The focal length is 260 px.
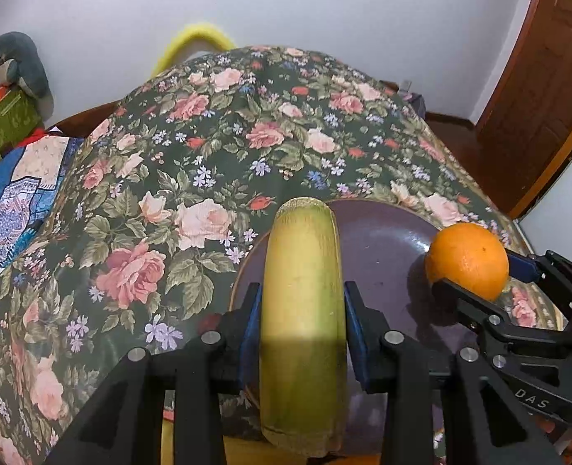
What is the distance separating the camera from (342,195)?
258 millimetres

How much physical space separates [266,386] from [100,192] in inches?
12.02

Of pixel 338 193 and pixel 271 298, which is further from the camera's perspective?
pixel 338 193

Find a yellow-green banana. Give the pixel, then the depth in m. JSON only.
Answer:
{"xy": [303, 289], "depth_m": 0.098}

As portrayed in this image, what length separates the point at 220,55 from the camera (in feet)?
1.242

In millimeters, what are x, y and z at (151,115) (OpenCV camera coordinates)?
(-213, -180, 328)

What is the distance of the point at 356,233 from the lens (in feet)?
0.660

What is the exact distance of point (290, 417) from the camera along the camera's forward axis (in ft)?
0.229

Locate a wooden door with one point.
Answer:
[552, 82]

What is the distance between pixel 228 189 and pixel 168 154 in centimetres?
8.6

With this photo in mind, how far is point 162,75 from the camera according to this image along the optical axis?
1.320 ft

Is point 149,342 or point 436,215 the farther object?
point 436,215

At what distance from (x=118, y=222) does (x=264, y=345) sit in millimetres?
183

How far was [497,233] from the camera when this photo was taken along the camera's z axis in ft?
0.767

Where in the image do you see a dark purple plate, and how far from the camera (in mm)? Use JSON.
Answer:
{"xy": [386, 256], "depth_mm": 194}

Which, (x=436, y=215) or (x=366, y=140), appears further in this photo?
(x=366, y=140)

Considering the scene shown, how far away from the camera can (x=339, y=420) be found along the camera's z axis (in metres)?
0.074

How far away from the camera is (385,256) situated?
7.62 inches

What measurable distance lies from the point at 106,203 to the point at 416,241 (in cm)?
27.9

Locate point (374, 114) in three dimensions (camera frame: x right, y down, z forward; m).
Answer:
(0.138, -0.188, 0.357)
